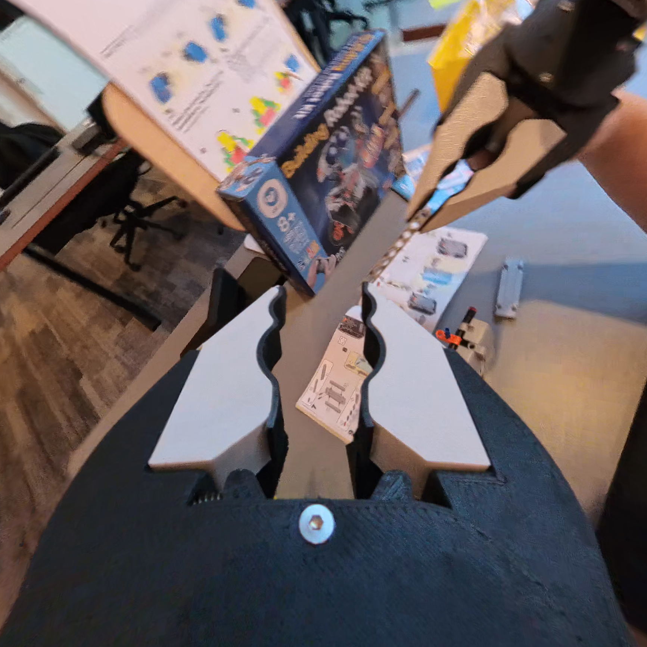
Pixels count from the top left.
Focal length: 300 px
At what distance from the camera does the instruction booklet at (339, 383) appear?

about 43.2 cm

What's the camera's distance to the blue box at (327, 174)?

about 42.3 cm

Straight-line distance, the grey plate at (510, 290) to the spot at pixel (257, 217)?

about 34.5 cm

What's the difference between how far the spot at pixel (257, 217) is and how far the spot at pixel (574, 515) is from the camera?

about 31.1 cm

